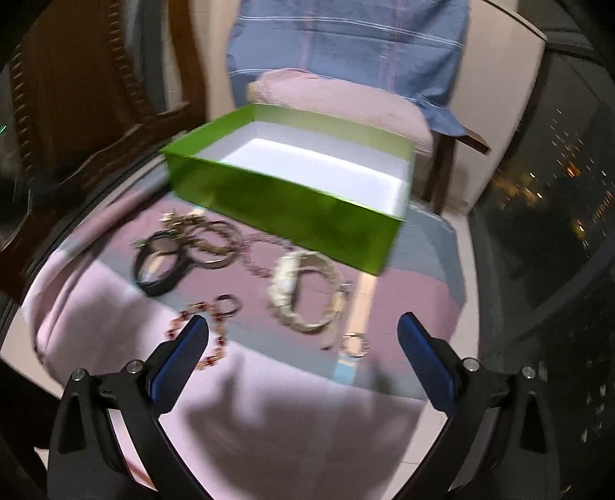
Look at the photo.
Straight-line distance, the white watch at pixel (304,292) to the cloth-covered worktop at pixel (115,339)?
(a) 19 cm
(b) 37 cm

a

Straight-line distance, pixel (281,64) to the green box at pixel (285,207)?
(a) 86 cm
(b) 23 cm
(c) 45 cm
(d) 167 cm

a

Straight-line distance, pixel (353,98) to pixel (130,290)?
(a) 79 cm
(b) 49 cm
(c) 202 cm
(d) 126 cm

b

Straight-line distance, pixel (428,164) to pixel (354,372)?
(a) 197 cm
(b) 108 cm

b

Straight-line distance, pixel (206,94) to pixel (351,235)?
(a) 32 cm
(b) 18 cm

a

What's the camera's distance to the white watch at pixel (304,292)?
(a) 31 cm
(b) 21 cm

b

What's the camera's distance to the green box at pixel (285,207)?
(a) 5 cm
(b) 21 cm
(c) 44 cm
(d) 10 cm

b

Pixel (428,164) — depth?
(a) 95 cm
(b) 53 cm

a

